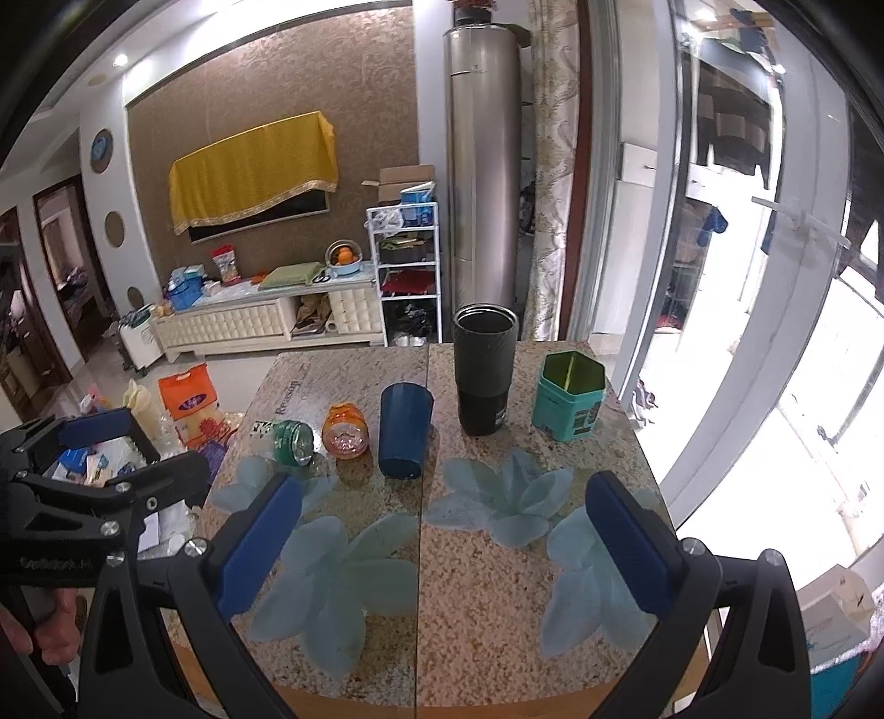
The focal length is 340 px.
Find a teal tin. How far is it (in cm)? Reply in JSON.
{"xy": [569, 397], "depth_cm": 41.3}
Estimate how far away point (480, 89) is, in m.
1.054
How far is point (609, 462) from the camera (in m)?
0.425
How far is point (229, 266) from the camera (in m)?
1.804
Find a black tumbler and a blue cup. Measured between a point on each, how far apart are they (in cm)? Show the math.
Black tumbler: pixel (483, 390), depth ≈ 40.9 cm
Blue cup: pixel (406, 402), depth ≈ 43.7 cm
Difference across the image ≈ 9.7 cm
Depth difference = 43.7 − 40.9 = 2.8 cm
Total distance = √(difference across the image² + depth difference²) = √(9.7² + 2.8²) = 10.1 cm
